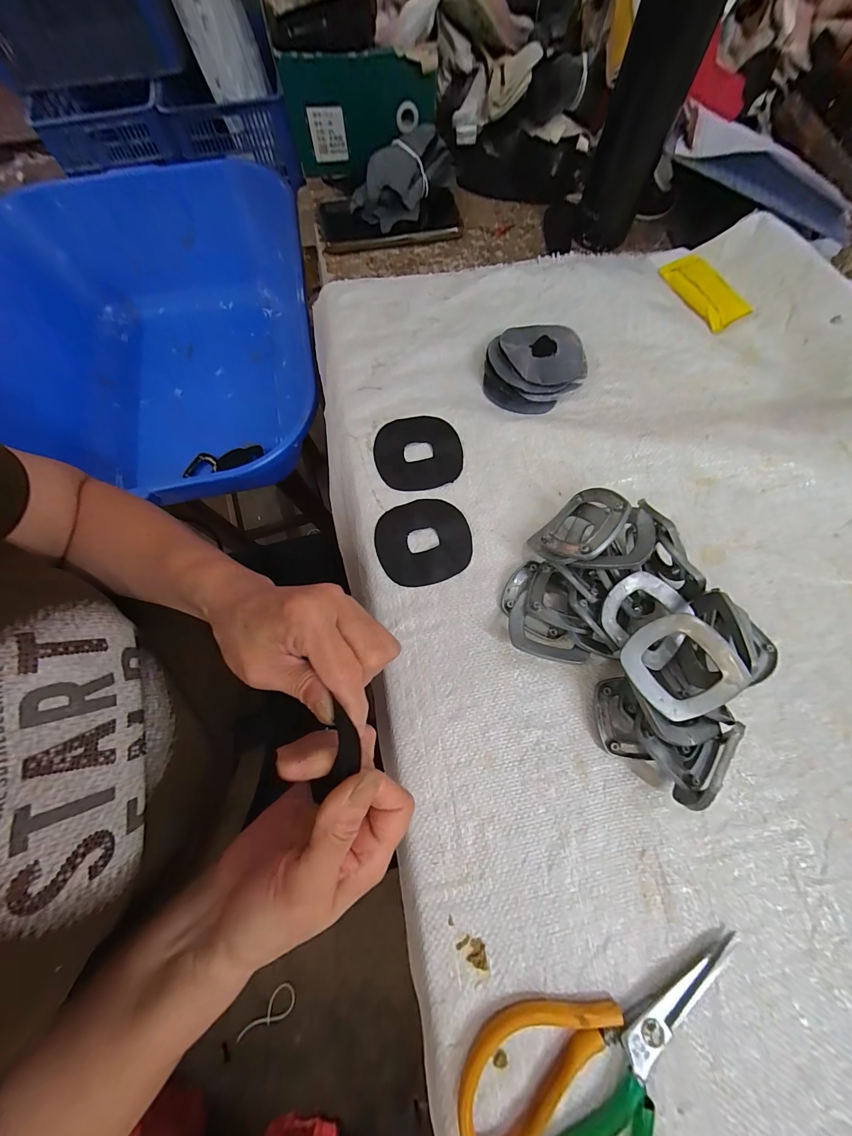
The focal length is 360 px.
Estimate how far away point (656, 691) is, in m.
0.23
